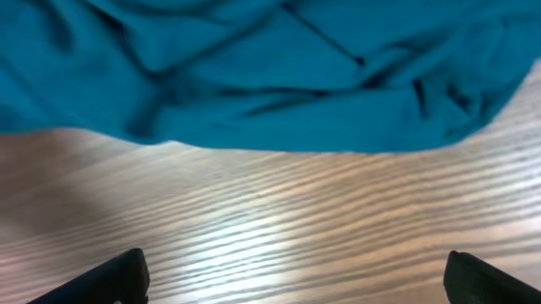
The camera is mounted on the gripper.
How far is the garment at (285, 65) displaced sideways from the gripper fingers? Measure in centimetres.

1.3 to the left

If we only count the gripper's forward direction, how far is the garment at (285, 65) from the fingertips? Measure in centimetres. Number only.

13.7

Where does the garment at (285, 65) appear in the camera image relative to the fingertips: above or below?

above

